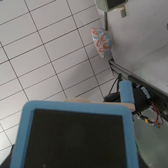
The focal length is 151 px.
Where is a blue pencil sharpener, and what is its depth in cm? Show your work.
Pixel: (75, 151)
Edge pixels: (16, 140), (134, 139)
Span in pixels = sqrt((134 - 16)**2 + (140 - 139)**2) = 118 px
True span ~ 5.4 cm
Depth = focal length * true span / span in pixels = 151 * 5.4 / 118 = 6.9 cm
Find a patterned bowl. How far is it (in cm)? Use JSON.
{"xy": [103, 41], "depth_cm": 52.8}
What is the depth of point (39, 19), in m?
0.652
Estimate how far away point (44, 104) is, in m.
0.074
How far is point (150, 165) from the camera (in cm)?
67.8
